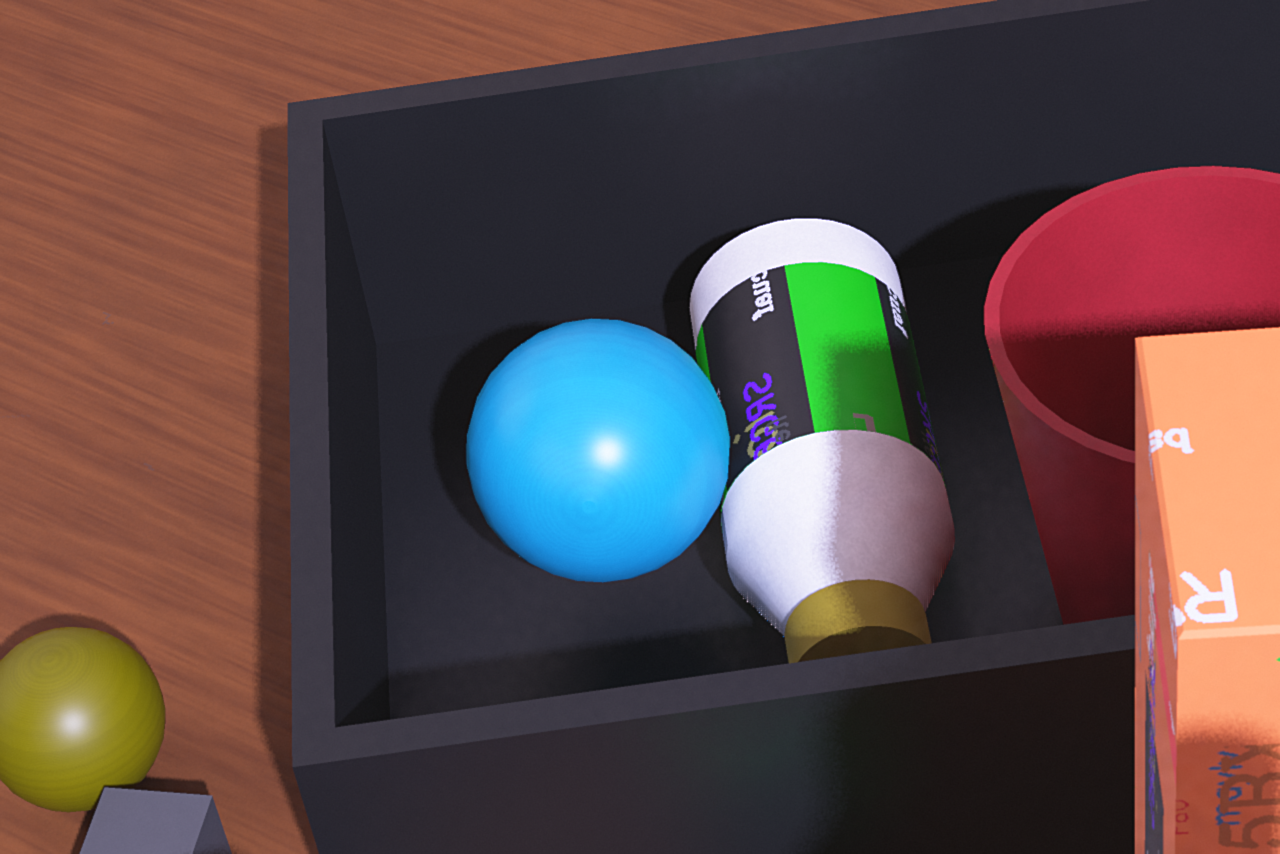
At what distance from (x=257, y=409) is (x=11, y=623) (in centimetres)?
8.3

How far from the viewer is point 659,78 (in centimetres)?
71.0

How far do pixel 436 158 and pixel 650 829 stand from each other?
0.20m

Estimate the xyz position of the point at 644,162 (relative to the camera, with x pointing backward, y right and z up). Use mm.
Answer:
(-728, 1, 63)

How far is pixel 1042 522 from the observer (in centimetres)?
63.6

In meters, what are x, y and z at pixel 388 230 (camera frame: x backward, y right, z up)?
(-0.735, -0.060, 0.047)

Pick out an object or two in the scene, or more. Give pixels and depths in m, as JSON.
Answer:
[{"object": "bottle", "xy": [823, 438], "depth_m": 0.651}]

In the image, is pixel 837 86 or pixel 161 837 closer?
pixel 161 837

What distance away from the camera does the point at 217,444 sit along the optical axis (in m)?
0.75

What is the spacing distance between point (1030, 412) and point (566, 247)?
177 mm

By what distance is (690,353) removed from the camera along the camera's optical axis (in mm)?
746

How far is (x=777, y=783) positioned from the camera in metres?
0.59

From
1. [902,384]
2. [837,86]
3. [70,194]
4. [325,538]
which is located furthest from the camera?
[70,194]

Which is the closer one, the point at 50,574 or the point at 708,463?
the point at 708,463

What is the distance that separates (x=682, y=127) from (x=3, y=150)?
0.22 m

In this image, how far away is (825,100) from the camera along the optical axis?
2.360ft

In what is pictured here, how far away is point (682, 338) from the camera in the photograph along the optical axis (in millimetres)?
750

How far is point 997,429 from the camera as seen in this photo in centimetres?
71.6
